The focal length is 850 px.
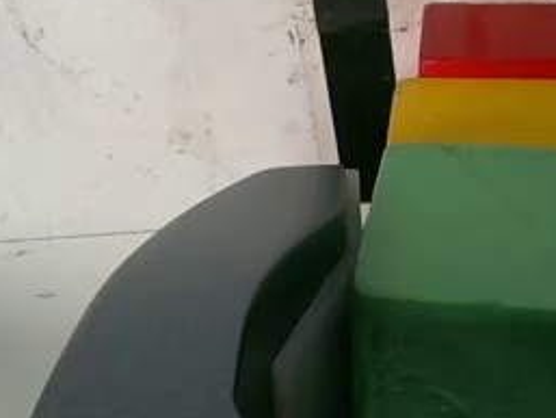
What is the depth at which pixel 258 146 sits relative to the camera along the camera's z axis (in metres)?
0.235

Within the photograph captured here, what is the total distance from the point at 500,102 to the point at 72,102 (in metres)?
0.126

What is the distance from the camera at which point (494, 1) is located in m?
0.205

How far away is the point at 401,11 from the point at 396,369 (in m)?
0.130

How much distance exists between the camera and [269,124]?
23.2 centimetres

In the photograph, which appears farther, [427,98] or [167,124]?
[167,124]

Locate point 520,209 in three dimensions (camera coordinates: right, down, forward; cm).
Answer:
(3.2, 0.0, 10.9)

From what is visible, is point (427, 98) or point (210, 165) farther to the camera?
point (210, 165)

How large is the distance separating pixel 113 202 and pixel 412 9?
0.338 feet

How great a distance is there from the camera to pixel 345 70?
0.220 metres

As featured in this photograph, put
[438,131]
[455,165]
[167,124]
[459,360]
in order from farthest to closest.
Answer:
[167,124], [438,131], [455,165], [459,360]

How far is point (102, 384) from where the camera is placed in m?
0.082

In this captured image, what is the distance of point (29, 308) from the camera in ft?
0.915

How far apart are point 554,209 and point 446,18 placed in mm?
99

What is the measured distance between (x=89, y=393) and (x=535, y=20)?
14.6cm

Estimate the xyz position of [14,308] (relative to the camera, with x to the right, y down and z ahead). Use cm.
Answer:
(-8.6, 3.3, 28.0)

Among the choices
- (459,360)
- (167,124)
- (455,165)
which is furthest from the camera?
(167,124)

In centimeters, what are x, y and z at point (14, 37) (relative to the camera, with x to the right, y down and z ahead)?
(-6.9, -4.5, 23.1)

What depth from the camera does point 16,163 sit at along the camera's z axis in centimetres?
25.1

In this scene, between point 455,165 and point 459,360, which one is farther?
point 455,165

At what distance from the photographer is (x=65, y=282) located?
0.888 ft

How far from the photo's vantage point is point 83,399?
0.081m

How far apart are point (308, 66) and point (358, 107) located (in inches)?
0.67
